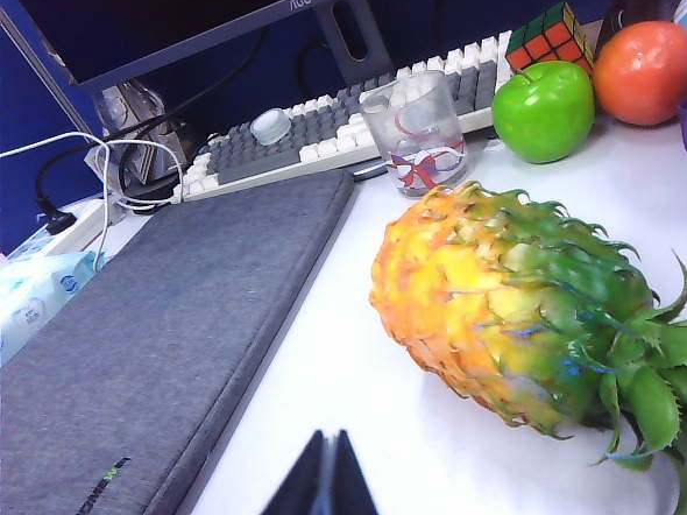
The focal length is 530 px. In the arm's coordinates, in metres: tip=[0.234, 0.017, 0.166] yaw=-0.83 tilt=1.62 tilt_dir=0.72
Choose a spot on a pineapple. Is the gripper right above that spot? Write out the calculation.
Pineapple: at (501, 307)
Spot straight below the gripper: below the image
Error right in the image ≈ 0.033 m
Error up in the image ≈ 0.101 m
Image right, in the arm's axes = (cos(yaw), sin(yaw)) = (cos(-0.83), sin(-0.83)) = (0.675, -0.738)
Image up, in the arm's axes = (-sin(yaw), cos(yaw)) = (0.738, 0.675)
Move = error right × image right + error up × image up = 0.033 × (0.675, -0.738) + 0.101 × (0.738, 0.675) = (0.097, 0.044) m
New position = tip + move = (0.234, 0.017) + (0.097, 0.044) = (0.331, 0.061) m
Length of the move = √(0.097² + 0.044²) = 0.107 m
Lined up (within 0.02 m)? 0.107 ≥ 0.02, so no
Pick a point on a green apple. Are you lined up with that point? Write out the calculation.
Green apple: at (544, 111)
Spot straight below the gripper: below the image
Error right in the image ≈ 0.105 m
Error up in the image ≈ 0.336 m
Image right, in the arm's axes = (cos(yaw), sin(yaw)) = (cos(-0.83), sin(-0.83)) = (0.675, -0.738)
Image up, in the arm's axes = (-sin(yaw), cos(yaw)) = (0.738, 0.675)
Move = error right × image right + error up × image up = 0.105 × (0.675, -0.738) + 0.336 × (0.738, 0.675) = (0.319, 0.149) m
New position = tip + move = (0.234, 0.017) + (0.319, 0.149) = (0.553, 0.166) m
Length of the move = √(0.319² + 0.149²) = 0.352 m
Lined up (within 0.02 m)? 0.352 ≥ 0.02, so no
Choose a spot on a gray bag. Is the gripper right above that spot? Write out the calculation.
Gray bag: at (153, 329)
Spot straight below the gripper: below the image
Error right in the image ≈ -0.236 m
Error up in the image ≈ 0.266 m
Image right, in the arm's axes = (cos(yaw), sin(yaw)) = (cos(-0.83), sin(-0.83)) = (0.675, -0.738)
Image up, in the arm's axes = (-sin(yaw), cos(yaw)) = (0.738, 0.675)
Move = error right × image right + error up × image up = -0.236 × (0.675, -0.738) + 0.266 × (0.738, 0.675) = (0.037, 0.354) m
New position = tip + move = (0.234, 0.017) + (0.037, 0.354) = (0.271, 0.371) m
Length of the move = √(0.037² + 0.354²) = 0.356 m
Lined up (within 0.02 m)? 0.356 ≥ 0.02, so no
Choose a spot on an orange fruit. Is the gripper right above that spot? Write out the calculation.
Orange fruit: at (646, 70)
Spot straight below the gripper: below the image
Error right in the image ≈ 0.178 m
Error up in the image ≈ 0.328 m
Image right, in the arm's axes = (cos(yaw), sin(yaw)) = (cos(-0.83), sin(-0.83)) = (0.675, -0.738)
Image up, in the arm's axes = (-sin(yaw), cos(yaw)) = (0.738, 0.675)
Move = error right × image right + error up × image up = 0.178 × (0.675, -0.738) + 0.328 × (0.738, 0.675) = (0.362, 0.090) m
New position = tip + move = (0.234, 0.017) + (0.362, 0.090) = (0.596, 0.107) m
Length of the move = √(0.362² + 0.090²) = 0.373 m
Lined up (within 0.02 m)? 0.373 ≥ 0.02, so no
